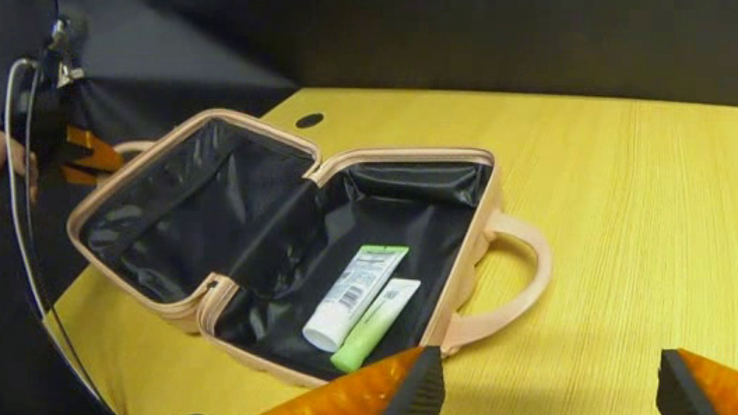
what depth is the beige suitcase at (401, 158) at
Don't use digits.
Fifty-three centimetres.

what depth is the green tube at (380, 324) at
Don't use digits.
Forty-one centimetres.

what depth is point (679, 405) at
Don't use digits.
Ten centimetres.

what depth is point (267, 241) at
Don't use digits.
Forty-eight centimetres.

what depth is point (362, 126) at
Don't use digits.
Seventy-five centimetres.

